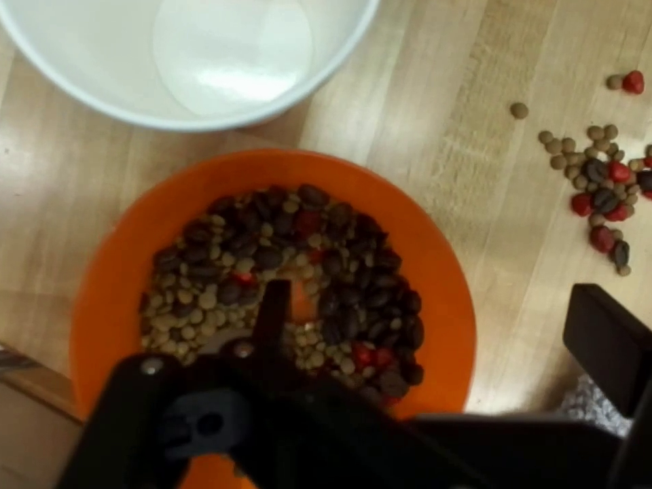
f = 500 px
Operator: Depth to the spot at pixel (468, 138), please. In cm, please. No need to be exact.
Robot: Looks like 19 cm.
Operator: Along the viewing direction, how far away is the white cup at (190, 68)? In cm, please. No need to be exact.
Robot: I'd estimate 18 cm.
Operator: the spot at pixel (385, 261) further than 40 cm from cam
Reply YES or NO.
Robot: NO.
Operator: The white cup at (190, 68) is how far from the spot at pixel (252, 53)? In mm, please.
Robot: Looks like 23 mm.
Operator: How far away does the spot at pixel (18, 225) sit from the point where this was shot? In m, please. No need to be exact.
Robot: That's 0.19 m.
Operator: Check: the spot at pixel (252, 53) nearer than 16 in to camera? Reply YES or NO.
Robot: YES.
